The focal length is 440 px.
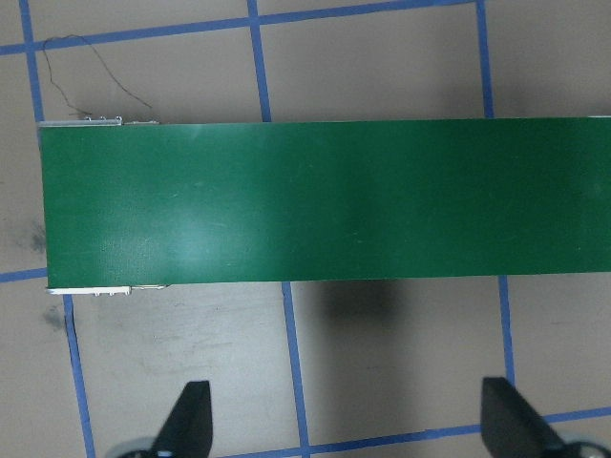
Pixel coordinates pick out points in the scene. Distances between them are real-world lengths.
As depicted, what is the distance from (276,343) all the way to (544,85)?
412 mm

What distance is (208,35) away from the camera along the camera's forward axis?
1.553ft

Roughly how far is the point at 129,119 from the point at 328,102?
21.6 cm

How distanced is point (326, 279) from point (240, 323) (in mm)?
131

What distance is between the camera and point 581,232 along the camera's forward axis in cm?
42.5

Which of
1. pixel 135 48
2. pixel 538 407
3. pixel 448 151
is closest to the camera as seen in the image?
pixel 448 151

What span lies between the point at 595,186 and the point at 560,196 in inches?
1.37

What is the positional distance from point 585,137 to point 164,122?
425 mm

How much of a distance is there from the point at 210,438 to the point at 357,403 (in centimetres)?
38.8

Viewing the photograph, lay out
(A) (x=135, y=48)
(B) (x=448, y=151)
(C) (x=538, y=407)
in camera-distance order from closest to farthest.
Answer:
(B) (x=448, y=151) < (A) (x=135, y=48) < (C) (x=538, y=407)

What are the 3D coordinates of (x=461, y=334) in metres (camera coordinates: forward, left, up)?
(0.499, -0.172, -0.120)

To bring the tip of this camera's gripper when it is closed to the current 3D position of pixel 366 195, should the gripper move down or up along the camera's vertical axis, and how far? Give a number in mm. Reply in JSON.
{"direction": "up", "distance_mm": 90}

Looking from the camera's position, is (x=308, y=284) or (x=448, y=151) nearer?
(x=448, y=151)

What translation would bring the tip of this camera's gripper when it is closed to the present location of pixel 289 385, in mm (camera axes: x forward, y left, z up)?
(337, 34, -119)

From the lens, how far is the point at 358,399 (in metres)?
0.500

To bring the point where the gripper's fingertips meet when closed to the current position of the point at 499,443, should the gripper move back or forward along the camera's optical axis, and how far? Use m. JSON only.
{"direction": "back", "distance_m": 0.029}

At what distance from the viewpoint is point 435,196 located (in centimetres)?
42.0

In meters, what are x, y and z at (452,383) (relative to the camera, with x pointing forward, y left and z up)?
(0.502, -0.163, -0.176)

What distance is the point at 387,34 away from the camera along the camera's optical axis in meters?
0.478

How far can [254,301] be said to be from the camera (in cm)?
49.1

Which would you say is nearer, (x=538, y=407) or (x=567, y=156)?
(x=567, y=156)

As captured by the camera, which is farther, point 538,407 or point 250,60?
point 538,407

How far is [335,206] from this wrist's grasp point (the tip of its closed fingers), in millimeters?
269

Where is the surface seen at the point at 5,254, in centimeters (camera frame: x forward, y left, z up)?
(48.1, 33.3, -2.8)

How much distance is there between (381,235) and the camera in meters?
0.420

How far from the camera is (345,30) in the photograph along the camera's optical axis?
1.564 ft

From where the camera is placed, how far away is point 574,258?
426 mm
